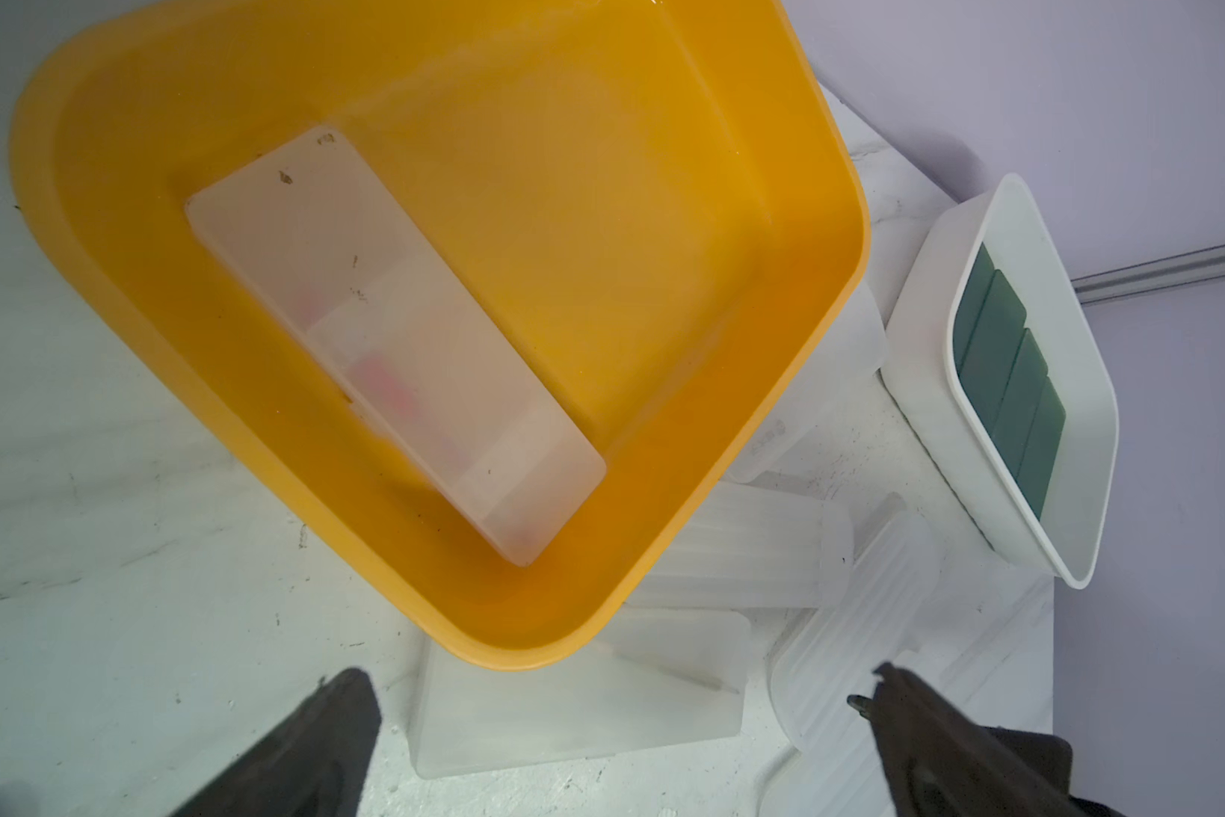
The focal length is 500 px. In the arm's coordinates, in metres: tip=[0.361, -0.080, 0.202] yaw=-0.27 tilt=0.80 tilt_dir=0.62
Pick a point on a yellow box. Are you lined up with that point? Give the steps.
Yellow box: at (593, 125)
Spot straight below the gripper: (434, 564)
Error right in the picture ≈ 0.082 m
Error up in the picture ≈ 0.243 m
Picture right, in the arm's axes = (cos(yaw), sin(yaw)) = (cos(-0.27), sin(-0.27)) = (0.964, -0.267)
Picture up, in the arm's axes = (-sin(yaw), cos(yaw)) = (0.267, 0.964)
Move = error right * picture right + error up * picture up = 0.082 * (0.964, -0.267) + 0.243 * (0.267, 0.964) = (0.144, 0.212) m
New position = tip + move = (0.361, -0.080) + (0.144, 0.212) = (0.505, 0.132) m
Distance to move = sqrt(0.144^2 + 0.212^2) = 0.256 m
Lined up (within 0.02 m)? 0.256 >= 0.02, so no
